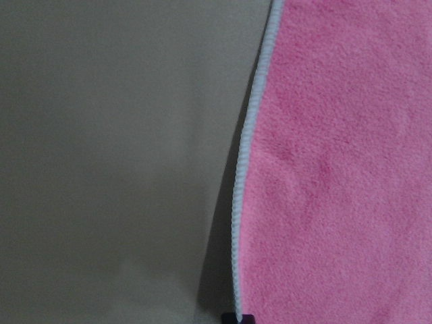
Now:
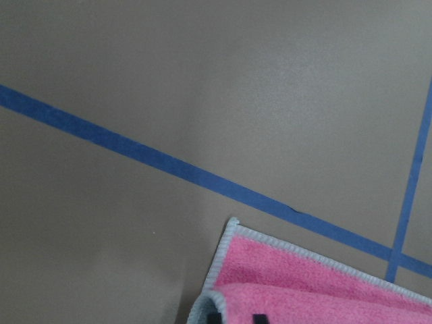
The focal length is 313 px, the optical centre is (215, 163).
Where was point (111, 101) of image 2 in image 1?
out of view
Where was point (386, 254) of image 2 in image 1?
out of view
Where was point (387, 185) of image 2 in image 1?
out of view
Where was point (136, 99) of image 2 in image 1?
out of view
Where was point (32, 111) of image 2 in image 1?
out of view
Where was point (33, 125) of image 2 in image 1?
out of view
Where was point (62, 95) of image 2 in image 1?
out of view
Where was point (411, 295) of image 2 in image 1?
out of view
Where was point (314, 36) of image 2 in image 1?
out of view
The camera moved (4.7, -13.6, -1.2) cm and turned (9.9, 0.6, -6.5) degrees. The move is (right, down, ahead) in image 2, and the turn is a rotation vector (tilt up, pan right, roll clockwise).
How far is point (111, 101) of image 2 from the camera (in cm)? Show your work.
In image 1: out of view, so can't triangulate
Estimated depth ≈ 18.1 cm
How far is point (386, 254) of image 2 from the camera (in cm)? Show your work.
In image 1: out of view, so can't triangulate
Estimated depth ≈ 24.0 cm
